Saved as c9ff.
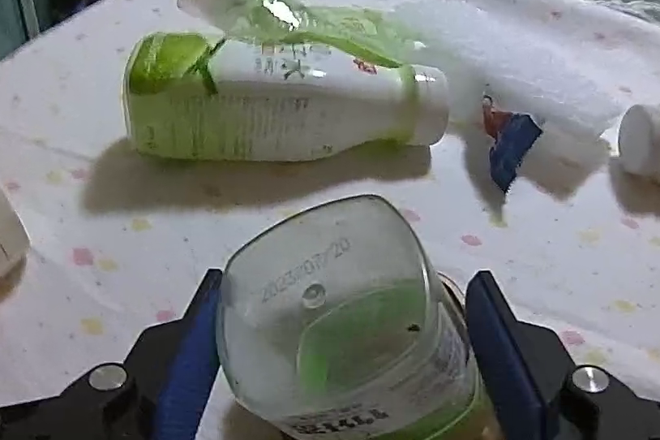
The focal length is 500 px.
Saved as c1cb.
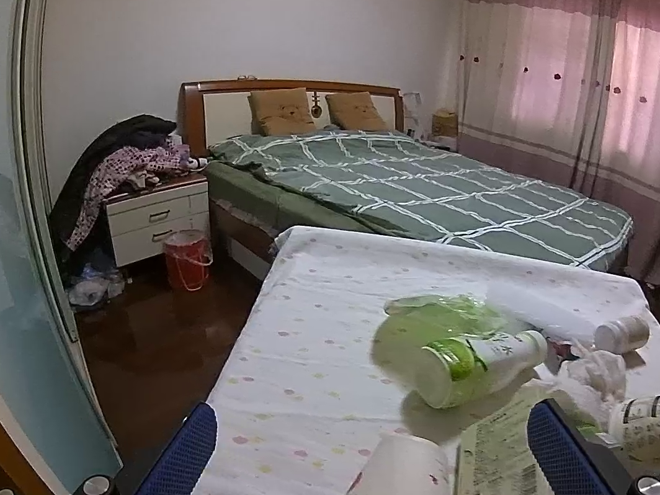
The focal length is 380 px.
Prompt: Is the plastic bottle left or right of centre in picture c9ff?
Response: left

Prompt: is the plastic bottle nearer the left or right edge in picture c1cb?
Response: right

